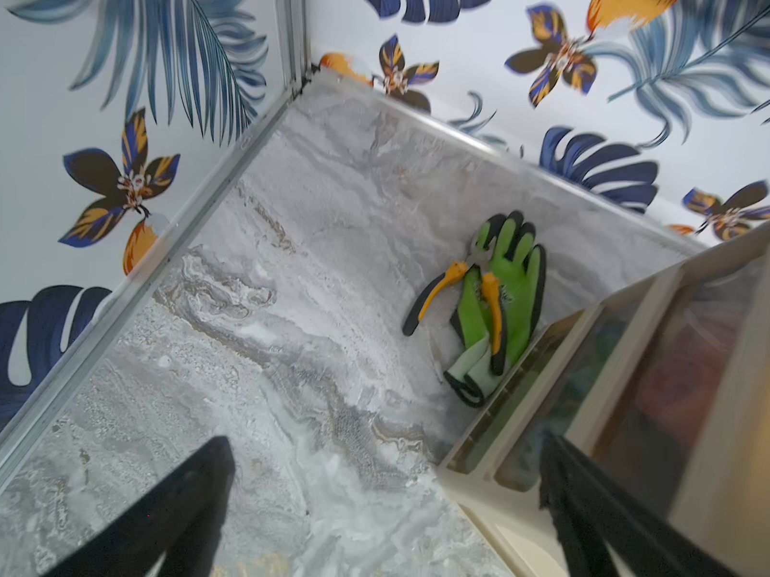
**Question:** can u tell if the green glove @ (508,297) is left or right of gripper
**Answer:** right

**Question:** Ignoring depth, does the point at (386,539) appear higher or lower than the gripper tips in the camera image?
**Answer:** lower

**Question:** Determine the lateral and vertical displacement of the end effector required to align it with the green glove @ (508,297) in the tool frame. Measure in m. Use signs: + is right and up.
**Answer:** 0.142, -0.109

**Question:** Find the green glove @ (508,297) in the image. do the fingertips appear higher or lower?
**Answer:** lower

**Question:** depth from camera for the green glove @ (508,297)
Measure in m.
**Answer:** 0.383

